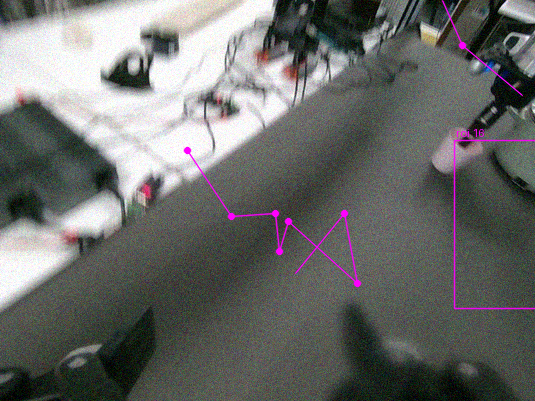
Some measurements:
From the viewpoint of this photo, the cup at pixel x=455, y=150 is 695 mm away.
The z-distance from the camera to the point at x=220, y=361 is 424 mm.
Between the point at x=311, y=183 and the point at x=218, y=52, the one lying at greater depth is the point at x=218, y=52.
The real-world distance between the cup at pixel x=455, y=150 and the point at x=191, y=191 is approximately 563 mm.
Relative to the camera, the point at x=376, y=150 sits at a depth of 760 mm.
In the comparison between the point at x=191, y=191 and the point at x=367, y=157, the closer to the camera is the point at x=191, y=191.
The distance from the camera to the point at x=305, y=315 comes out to 483 mm.
